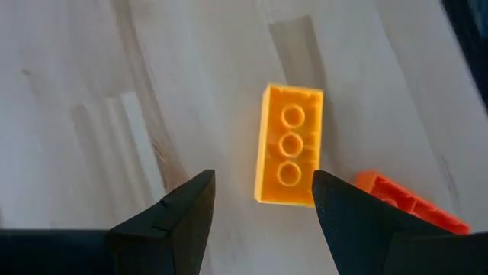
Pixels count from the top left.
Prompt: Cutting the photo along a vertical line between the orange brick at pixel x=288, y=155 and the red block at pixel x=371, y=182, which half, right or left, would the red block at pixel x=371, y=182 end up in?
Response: Right

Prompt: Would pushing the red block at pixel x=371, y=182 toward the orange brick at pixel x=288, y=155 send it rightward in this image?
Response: No

